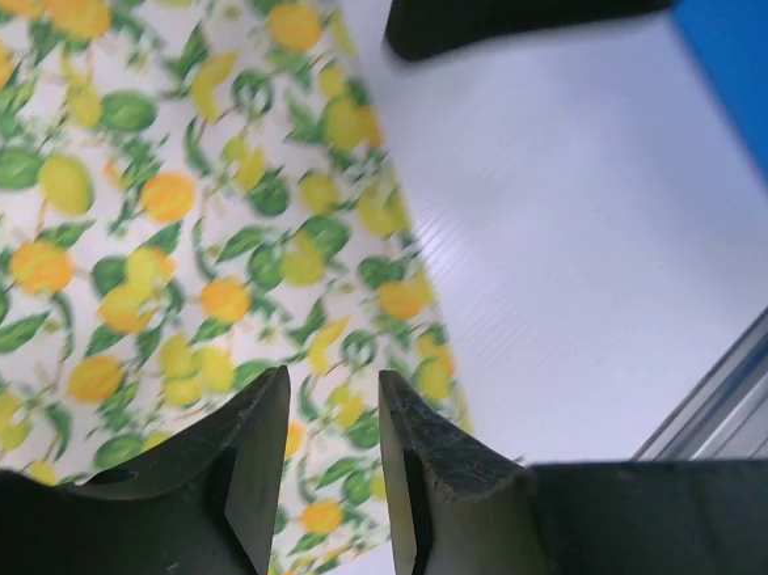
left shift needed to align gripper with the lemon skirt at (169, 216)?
Yes.
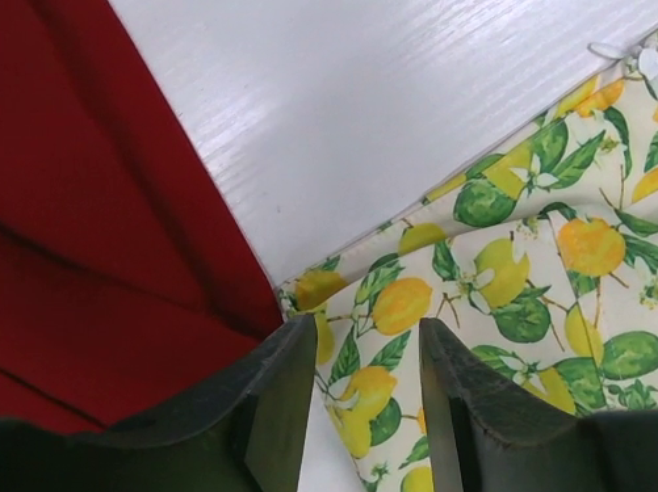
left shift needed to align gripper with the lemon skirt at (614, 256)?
No.
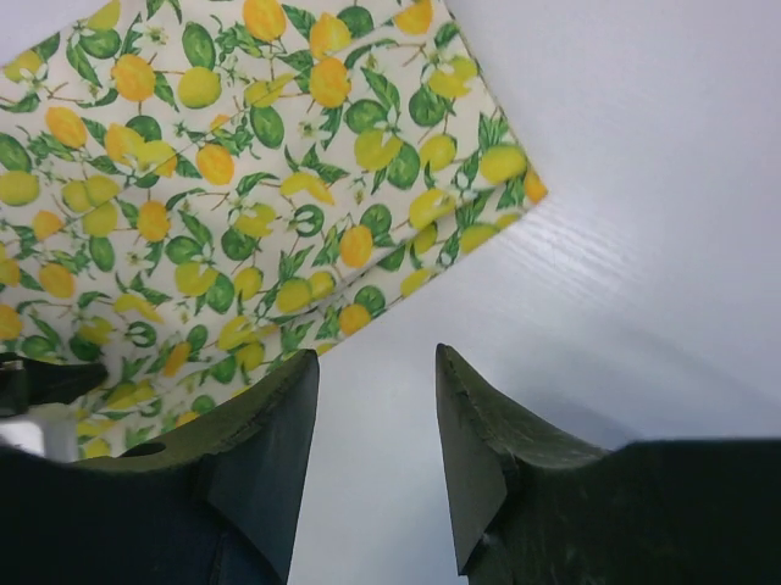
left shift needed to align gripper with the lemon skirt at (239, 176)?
Yes.
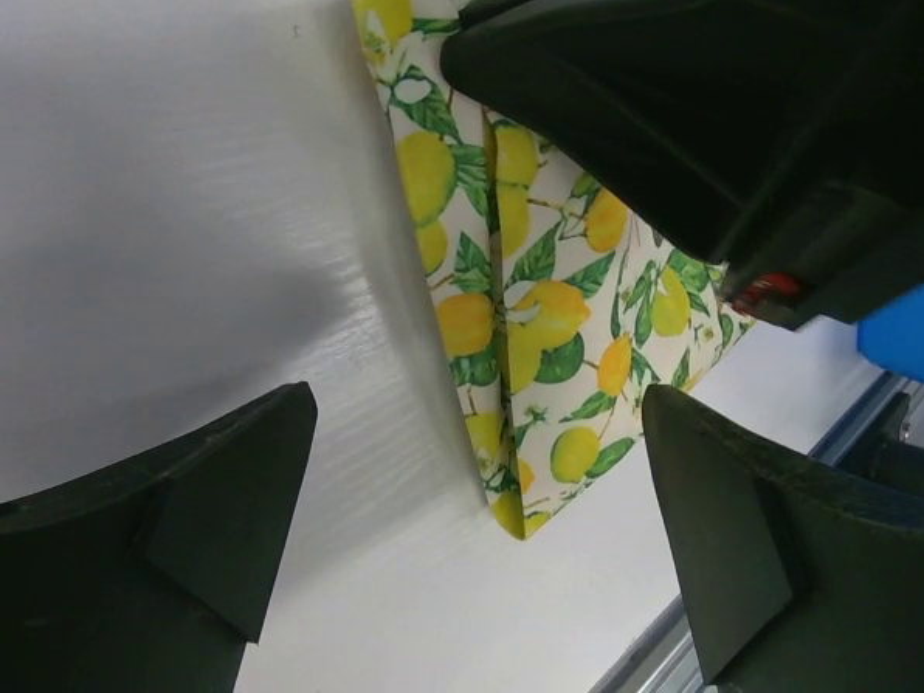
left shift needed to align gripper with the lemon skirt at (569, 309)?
No.
